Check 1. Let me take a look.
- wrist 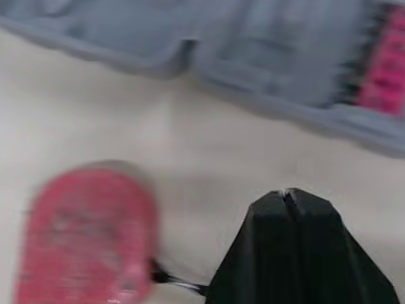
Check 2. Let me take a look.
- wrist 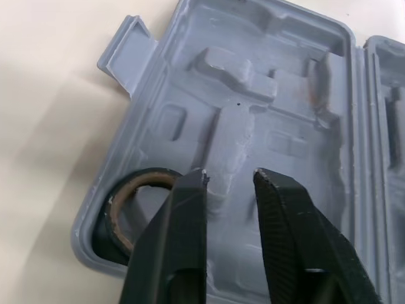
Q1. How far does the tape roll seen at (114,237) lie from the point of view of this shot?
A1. About 0.119 m.

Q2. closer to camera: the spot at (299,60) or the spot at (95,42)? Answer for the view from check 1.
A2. The spot at (299,60).

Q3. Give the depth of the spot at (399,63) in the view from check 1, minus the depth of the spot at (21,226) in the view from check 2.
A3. 0.021 m.

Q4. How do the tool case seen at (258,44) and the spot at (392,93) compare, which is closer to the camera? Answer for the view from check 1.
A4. The spot at (392,93).

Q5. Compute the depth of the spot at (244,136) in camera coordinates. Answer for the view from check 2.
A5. About 0.155 m.

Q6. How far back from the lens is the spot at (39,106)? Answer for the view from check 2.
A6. About 0.153 m.

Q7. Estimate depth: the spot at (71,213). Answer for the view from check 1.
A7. About 0.166 m.

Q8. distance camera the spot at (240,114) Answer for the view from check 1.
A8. About 0.172 m.

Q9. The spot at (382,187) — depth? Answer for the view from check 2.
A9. About 0.153 m.

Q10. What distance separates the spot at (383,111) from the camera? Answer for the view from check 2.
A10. About 0.178 m.

